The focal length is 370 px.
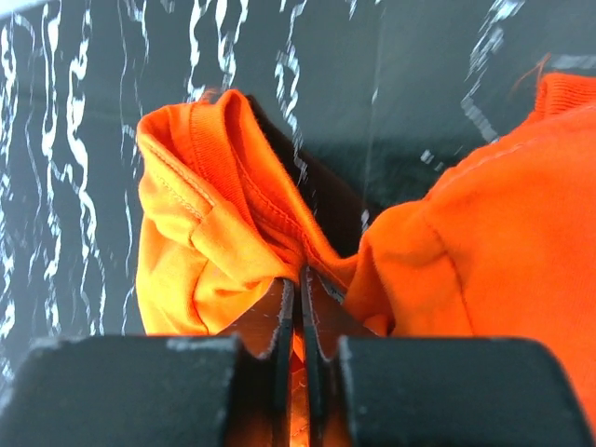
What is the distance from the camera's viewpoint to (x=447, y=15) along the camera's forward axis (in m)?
0.120

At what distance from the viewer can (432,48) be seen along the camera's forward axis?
12.4cm

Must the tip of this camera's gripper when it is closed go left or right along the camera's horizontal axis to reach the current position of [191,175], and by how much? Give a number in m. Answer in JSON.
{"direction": "left", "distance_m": 0.040}

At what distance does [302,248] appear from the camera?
0.141m

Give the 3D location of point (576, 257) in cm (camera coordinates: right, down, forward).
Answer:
(7.0, 0.8, 9.2)

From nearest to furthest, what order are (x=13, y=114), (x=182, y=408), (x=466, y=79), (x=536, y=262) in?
(x=182, y=408) → (x=536, y=262) → (x=466, y=79) → (x=13, y=114)

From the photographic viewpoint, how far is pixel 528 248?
9.7 cm

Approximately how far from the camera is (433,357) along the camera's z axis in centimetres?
3.3

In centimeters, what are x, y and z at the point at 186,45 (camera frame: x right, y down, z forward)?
(-5.9, -9.4, 18.6)

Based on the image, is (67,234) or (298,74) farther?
(67,234)

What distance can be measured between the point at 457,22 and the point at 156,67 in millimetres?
156

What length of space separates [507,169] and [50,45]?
308mm

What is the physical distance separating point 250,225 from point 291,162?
1.52 inches

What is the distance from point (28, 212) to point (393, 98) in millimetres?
314

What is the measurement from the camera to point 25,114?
0.947 ft

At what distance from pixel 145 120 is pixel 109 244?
120 mm

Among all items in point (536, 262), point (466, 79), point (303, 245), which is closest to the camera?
point (536, 262)

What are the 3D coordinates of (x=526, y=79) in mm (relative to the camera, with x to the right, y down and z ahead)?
(69, -45, 110)

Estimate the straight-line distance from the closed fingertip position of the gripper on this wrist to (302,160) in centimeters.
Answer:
4.8

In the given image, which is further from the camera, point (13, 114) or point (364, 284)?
point (13, 114)

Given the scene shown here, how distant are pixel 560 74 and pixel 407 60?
47 mm

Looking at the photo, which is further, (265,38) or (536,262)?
(265,38)

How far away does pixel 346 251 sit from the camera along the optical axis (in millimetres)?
148

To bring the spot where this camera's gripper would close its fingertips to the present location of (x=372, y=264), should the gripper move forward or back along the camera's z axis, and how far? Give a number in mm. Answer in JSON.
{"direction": "back", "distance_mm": 30}

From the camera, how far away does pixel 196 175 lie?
0.139m

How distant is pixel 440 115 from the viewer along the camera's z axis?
12.5cm

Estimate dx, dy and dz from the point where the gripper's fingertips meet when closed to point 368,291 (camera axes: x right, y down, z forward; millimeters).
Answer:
(24, 2, -27)
